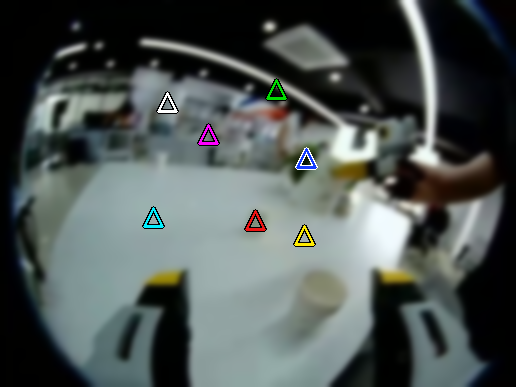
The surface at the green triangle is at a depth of 479.2 centimeters.
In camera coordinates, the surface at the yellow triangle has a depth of 56.2 centimeters.
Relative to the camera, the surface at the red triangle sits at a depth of 46.2 centimeters.
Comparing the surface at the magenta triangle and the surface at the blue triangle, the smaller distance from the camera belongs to the surface at the blue triangle.
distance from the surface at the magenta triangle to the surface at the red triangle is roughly 491.8 centimeters
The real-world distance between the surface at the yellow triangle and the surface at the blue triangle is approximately 42.6 centimeters.
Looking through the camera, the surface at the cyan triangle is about 38.8 centimeters away.
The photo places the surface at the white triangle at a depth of 166.3 centimeters.
